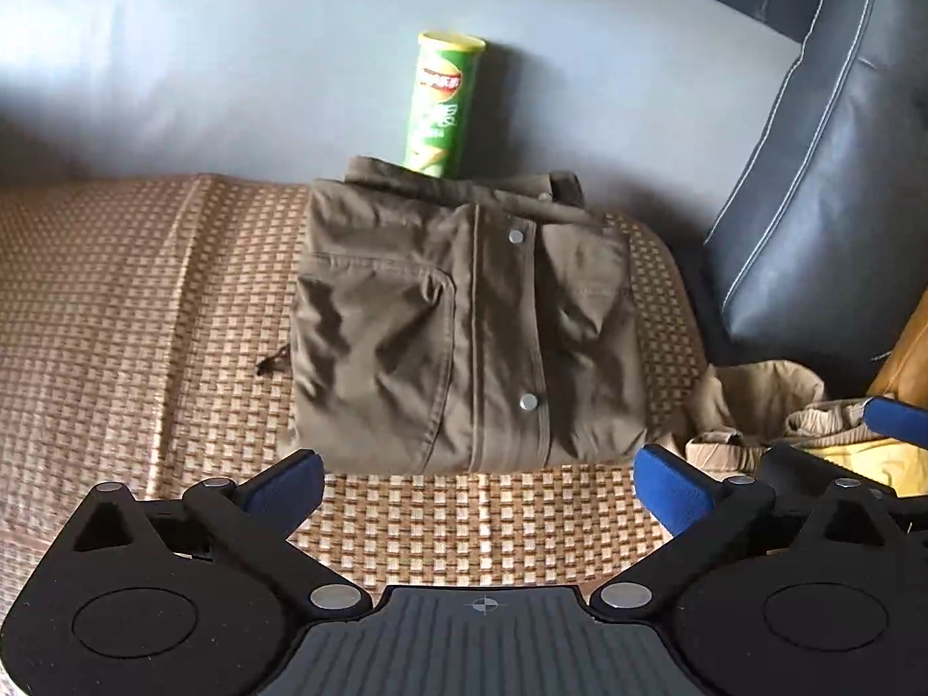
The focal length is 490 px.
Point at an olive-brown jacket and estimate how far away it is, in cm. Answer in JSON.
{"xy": [467, 329], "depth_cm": 40.1}
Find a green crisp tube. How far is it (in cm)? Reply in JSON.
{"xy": [439, 104], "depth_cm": 47.8}
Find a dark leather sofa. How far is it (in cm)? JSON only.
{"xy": [196, 70], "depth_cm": 47.4}
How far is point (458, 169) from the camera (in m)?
0.552
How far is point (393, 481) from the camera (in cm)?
40.8
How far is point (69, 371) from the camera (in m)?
0.383
